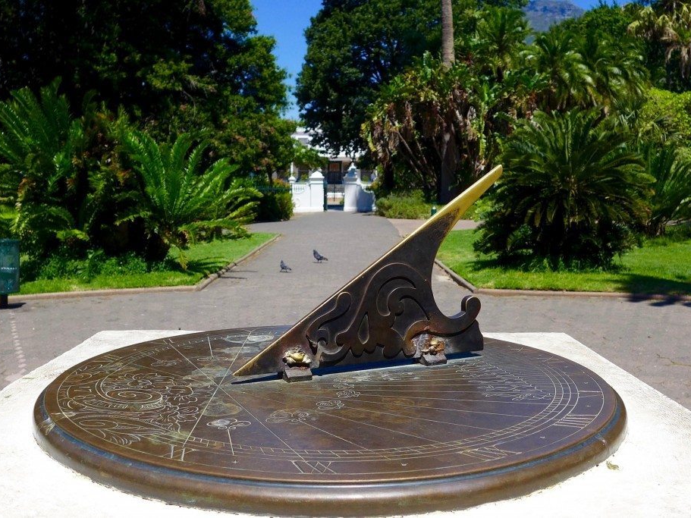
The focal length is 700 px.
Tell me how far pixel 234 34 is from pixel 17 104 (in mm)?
20067

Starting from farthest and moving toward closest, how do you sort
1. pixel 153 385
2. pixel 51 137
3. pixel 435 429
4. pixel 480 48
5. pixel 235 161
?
pixel 480 48 → pixel 235 161 → pixel 51 137 → pixel 153 385 → pixel 435 429

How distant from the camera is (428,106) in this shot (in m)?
32.4

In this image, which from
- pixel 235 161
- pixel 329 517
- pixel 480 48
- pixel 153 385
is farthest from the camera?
pixel 480 48

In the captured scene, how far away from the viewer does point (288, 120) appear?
105 feet

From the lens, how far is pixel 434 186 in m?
37.0

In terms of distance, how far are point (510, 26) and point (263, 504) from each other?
3522cm

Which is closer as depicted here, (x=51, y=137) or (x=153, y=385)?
(x=153, y=385)

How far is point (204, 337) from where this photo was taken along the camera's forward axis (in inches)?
252

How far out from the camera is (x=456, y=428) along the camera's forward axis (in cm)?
388

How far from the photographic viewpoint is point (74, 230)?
11886 millimetres

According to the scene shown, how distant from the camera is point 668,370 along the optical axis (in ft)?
21.4

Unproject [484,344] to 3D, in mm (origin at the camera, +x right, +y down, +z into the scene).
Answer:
(1218, 752, 6121)

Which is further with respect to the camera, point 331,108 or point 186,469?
point 331,108

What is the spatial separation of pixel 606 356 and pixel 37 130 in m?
9.49

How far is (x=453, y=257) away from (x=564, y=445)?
13066 millimetres

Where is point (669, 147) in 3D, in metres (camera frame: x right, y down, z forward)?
(8.31, -2.86, 17.90)

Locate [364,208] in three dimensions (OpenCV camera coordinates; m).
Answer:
(1.22, -3.21, 44.69)

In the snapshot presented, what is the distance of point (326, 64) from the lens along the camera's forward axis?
46184 millimetres

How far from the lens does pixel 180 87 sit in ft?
81.0

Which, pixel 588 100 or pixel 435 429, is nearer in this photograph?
pixel 435 429

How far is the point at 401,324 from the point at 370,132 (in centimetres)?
3103

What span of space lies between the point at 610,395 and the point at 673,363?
2747 millimetres
